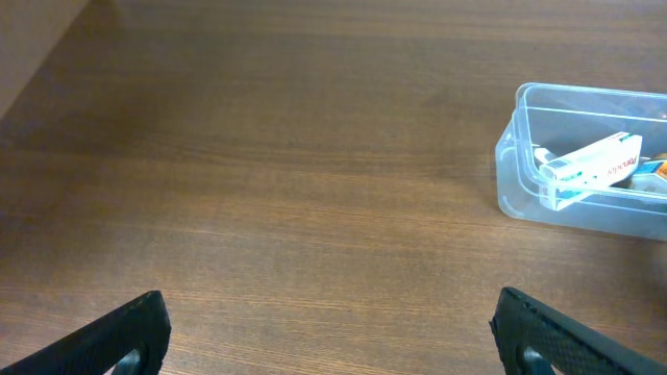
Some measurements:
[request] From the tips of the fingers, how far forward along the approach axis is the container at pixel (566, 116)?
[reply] ~320 millimetres
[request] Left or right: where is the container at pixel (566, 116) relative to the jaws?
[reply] Right
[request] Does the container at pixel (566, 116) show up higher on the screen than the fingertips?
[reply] Yes
